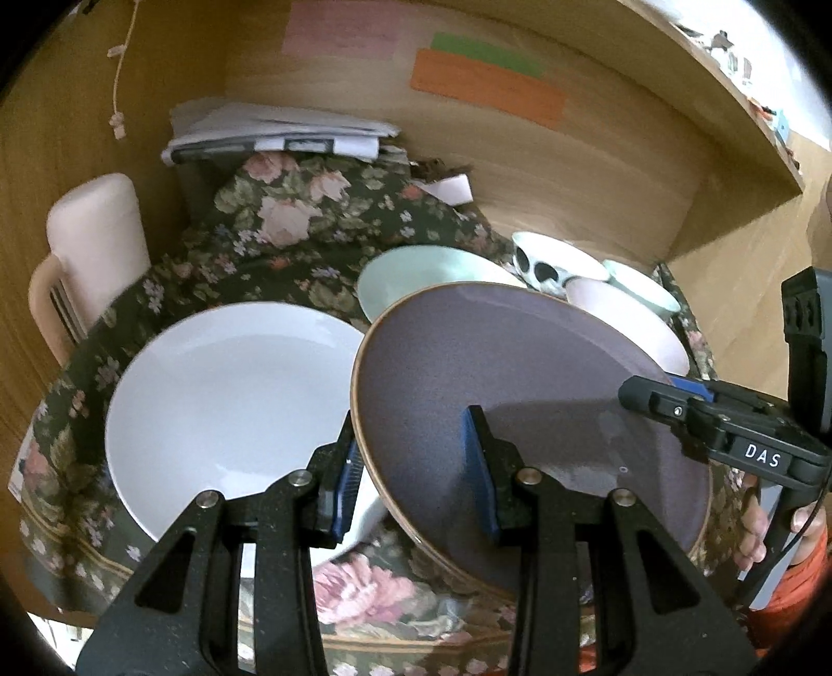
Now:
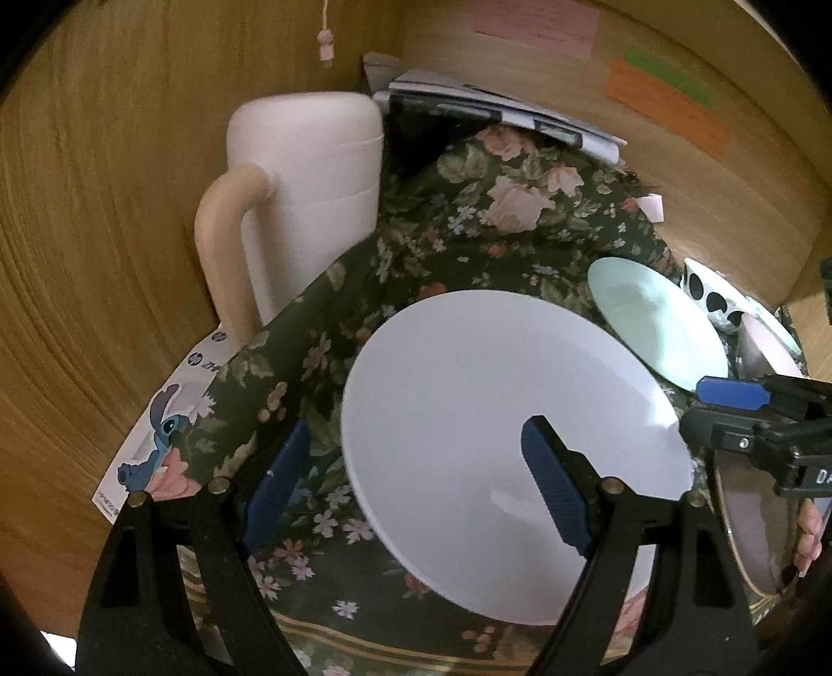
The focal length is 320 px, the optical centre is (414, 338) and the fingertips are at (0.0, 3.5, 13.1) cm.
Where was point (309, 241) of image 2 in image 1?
[94, 295]
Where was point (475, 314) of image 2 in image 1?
[223, 329]
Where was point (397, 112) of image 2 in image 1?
[181, 162]
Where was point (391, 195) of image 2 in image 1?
[188, 232]
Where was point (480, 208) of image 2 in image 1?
[255, 229]
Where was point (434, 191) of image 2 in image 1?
[215, 223]
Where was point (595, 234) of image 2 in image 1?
[375, 228]
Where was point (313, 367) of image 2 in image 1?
[107, 381]
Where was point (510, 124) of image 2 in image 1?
[264, 150]
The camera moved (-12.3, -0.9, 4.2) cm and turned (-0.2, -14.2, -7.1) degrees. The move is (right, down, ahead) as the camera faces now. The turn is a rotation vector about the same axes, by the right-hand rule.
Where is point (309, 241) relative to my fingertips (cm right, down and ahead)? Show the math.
Same point in image 1: (94, 295)
Lens distortion: too large to triangulate
Depth by eye ≈ 13.7 cm
Right of the camera ≈ -4.9 cm
Down from the camera ≈ -4.5 cm
Offset = (right, down, depth) − fingertips = (-4.9, -4.5, 13.7) − (0.0, 3.5, 13.1) = (-4.9, -8.0, 0.6) cm
Between the fingers? no
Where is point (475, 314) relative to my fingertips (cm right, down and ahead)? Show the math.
Same point in image 1: (223, 329)
Lens distortion: too large to triangulate
Depth by eye ≈ 19.0 cm
Right of the camera = (x − centre x) × depth ÷ focal length = (475 − 414) × 19.0 ÷ 320 = 3.6 cm
Down from the camera = (y − centre y) × depth ÷ focal length = (314 − 338) × 19.0 ÷ 320 = -1.4 cm
Offset = (right, down, depth) − fingertips = (3.6, -1.4, 19.0) − (0.0, 3.5, 13.1) = (3.6, -4.9, 5.9) cm
Between the fingers? no
